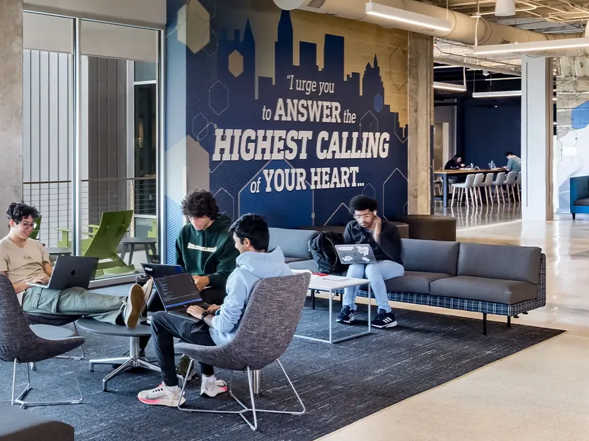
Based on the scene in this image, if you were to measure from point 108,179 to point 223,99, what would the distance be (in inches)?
71.9

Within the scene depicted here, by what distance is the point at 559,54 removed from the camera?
1959cm

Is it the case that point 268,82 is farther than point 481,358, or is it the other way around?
point 268,82

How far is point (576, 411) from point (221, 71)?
625 centimetres

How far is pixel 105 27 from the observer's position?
30.6 ft

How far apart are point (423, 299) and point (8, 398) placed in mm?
3845

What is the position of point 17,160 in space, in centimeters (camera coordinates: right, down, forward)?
(-250, -54, 798)

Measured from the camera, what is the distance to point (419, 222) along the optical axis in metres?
11.1

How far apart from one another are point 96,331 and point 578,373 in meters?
3.08

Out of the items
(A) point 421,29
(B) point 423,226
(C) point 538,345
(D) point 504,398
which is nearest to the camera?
(D) point 504,398

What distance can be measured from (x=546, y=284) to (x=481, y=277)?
2245 millimetres

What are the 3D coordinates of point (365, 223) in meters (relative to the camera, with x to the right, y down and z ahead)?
(0.52, 0.01, 7.75)

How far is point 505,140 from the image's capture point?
30.2 metres

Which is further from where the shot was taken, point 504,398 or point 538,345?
point 538,345

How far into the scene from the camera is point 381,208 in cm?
1424

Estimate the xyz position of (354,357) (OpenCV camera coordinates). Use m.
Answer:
(0.36, 0.94, 6.66)

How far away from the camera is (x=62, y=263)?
17.9 feet

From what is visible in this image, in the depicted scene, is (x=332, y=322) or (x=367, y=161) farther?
(x=367, y=161)

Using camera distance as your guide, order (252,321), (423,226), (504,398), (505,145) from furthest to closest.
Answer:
(505,145) > (423,226) > (504,398) > (252,321)

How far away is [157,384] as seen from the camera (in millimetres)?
5547

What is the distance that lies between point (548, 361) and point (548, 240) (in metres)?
8.68

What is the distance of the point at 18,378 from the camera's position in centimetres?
548

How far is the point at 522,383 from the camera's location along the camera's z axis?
6178 mm
